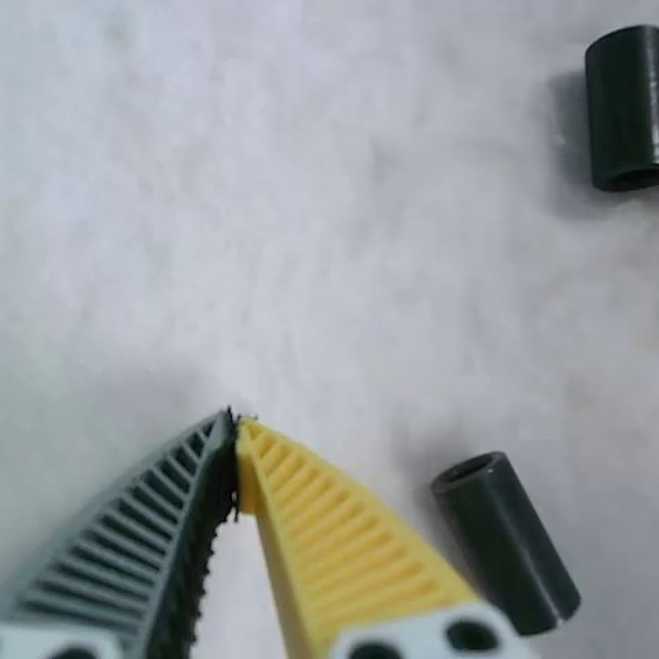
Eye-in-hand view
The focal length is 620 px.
the loose sleeve at pixel (504, 542) width, estimated: 18 mm
the loose sleeve at pixel (504, 542) depth value: 128 mm
